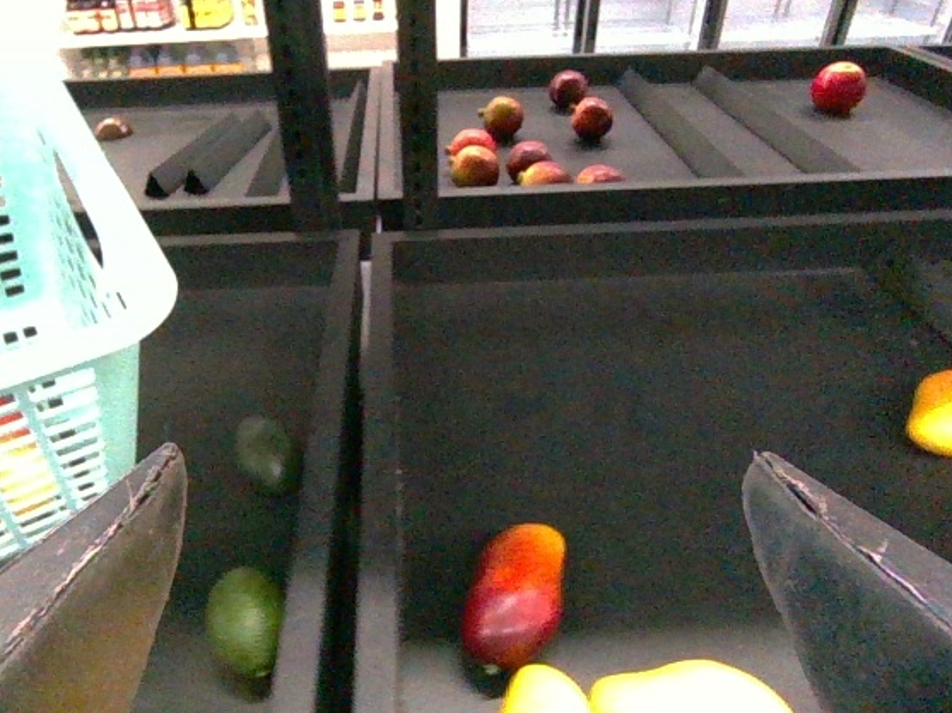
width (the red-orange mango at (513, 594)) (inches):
2.5
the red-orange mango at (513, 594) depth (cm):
48.3
